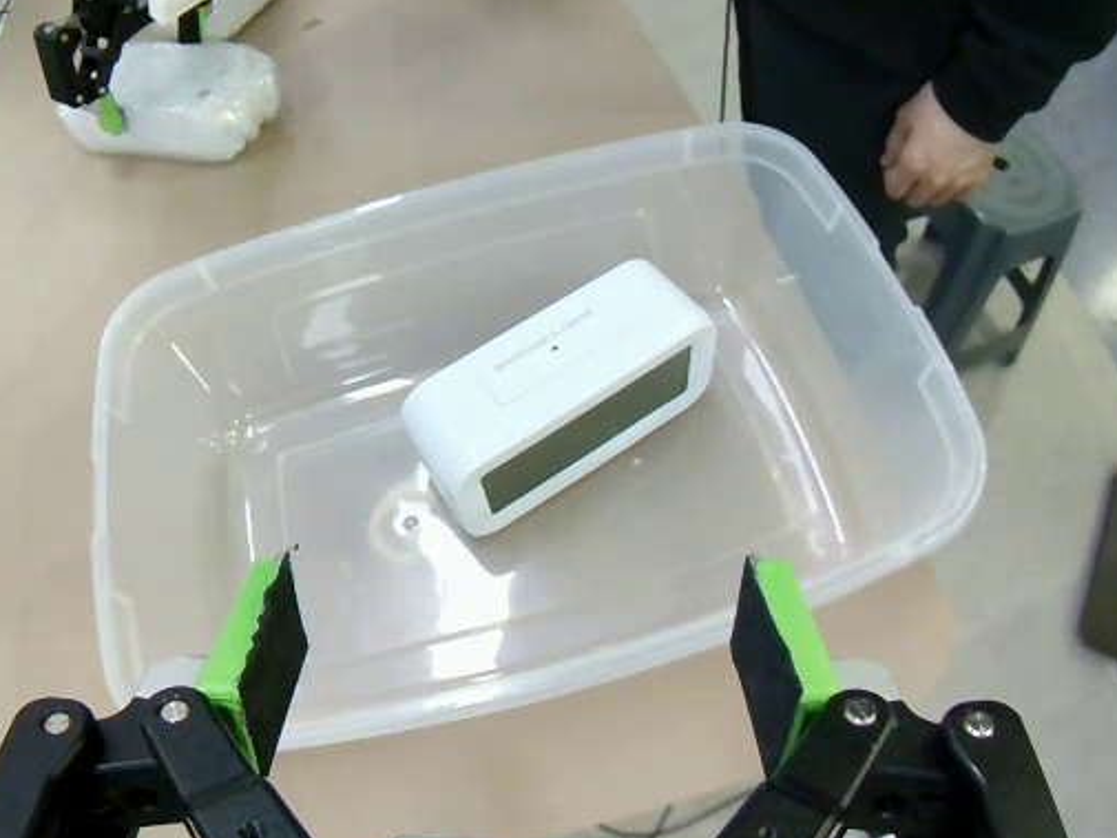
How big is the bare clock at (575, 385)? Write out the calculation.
Real size ≈ 13.4 cm
Edges: (429, 474), (704, 309)
Apparent size = sqrt((704 - 429)^2 + (474 - 309)^2) = 321 px
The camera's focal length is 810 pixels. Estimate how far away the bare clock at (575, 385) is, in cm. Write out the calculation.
Distance from the camera = focal length * real size / apparent size = 810 * 13.4 / 321 = 33.8 cm
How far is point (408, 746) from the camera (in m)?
0.316
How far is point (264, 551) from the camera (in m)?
0.373
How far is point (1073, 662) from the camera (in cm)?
100.2
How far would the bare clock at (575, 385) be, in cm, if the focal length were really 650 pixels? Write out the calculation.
Distance from the camera = focal length * real size / apparent size = 650 * 13.4 / 321 = 27.1 cm
